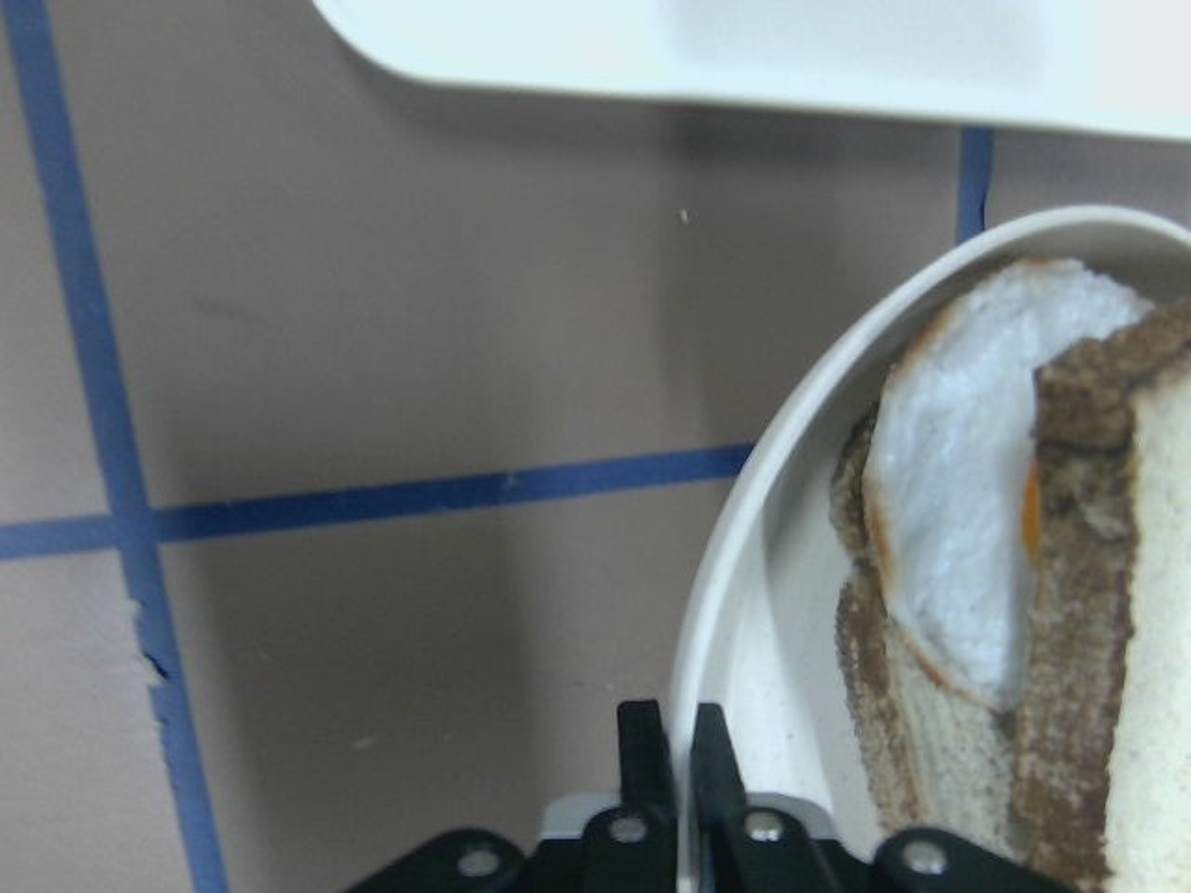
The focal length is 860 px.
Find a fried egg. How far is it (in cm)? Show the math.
Pixel: (950, 512)
Endpoints: (915, 650), (1045, 260)
Size in the image = √((1045 - 915)² + (650 - 260)²) = 411 px
True size ≈ 8.8 cm
Distance from the camera = focal length · true size / size in the image = 860 · 8.8 / 411 = 18.4 cm
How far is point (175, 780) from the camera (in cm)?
25.1
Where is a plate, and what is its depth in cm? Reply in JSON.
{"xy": [758, 627], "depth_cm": 18.4}
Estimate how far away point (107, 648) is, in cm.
23.7
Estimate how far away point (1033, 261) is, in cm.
19.3
